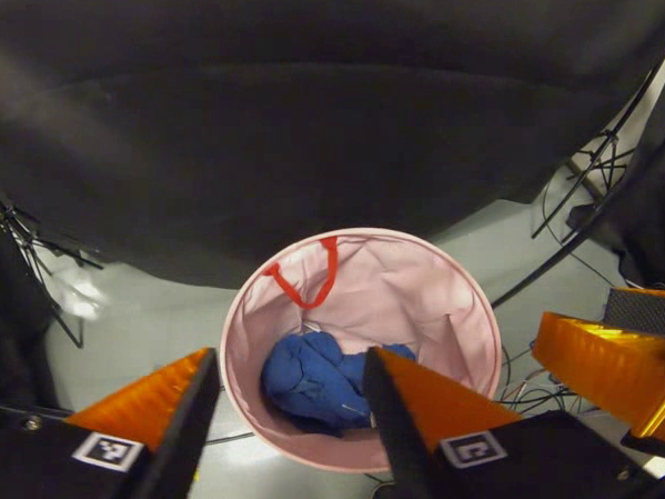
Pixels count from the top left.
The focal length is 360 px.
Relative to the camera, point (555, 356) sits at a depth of 24.3 cm.
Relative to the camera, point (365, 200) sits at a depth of 66.0 cm.
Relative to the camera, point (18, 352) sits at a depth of 64.6 cm.
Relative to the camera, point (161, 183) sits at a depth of 55.6 cm.
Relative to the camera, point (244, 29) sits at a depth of 34.5 cm.
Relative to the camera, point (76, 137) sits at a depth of 43.3 cm.
